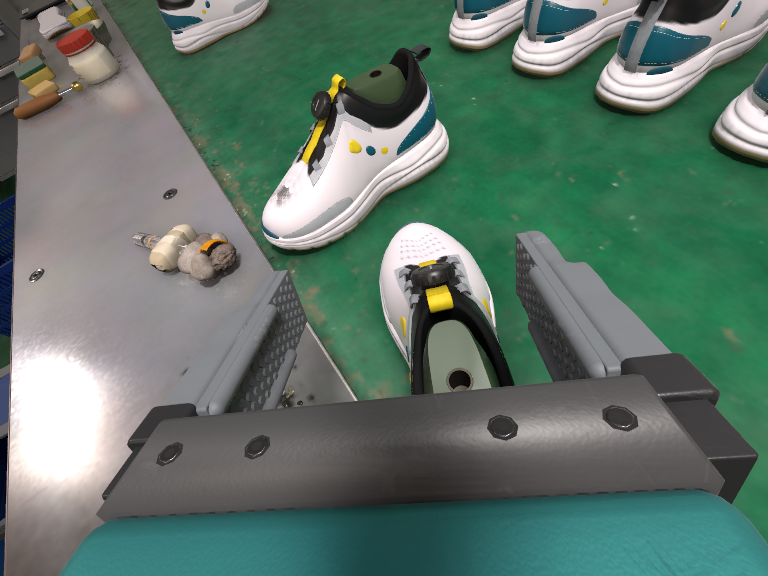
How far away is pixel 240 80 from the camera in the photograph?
2.007ft

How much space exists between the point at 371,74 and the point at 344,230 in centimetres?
14.2

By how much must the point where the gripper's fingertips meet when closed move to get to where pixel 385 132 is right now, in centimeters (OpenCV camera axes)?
(-0.7, -14.2, 17.5)

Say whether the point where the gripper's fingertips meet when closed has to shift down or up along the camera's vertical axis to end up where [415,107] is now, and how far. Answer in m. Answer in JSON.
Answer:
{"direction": "up", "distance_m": 0.165}

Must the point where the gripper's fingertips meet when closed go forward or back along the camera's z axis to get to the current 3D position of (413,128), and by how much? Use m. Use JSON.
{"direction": "forward", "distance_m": 0.184}

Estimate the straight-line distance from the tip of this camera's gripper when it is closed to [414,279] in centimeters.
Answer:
3.1

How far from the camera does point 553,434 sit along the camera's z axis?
0.06 m

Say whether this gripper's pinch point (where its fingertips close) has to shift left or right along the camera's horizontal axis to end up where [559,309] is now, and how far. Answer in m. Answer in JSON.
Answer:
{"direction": "right", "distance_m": 0.040}

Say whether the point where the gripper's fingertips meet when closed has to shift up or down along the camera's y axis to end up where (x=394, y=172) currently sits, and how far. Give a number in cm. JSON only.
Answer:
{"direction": "up", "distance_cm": 11.4}

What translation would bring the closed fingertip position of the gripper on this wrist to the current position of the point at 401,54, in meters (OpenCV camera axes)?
(0.008, -0.208, 0.166)

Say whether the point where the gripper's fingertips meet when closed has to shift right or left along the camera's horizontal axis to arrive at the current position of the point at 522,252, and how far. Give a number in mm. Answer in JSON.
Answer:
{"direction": "right", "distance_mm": 44}

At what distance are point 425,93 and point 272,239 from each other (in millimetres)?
200

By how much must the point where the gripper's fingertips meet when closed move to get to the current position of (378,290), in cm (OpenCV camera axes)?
(-1.3, 0.6, 16.5)

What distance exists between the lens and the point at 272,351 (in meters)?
0.13

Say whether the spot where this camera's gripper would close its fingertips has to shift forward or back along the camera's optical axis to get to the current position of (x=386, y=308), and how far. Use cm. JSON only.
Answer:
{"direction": "forward", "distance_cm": 10.8}

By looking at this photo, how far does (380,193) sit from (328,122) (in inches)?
3.43

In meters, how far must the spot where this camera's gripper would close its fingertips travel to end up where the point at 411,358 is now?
0.05

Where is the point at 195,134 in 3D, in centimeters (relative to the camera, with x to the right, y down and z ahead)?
(-29.3, -23.8, 54.7)

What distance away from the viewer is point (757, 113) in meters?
0.28

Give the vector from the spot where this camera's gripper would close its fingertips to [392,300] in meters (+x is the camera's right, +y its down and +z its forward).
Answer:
(-0.002, 0.012, 0.086)
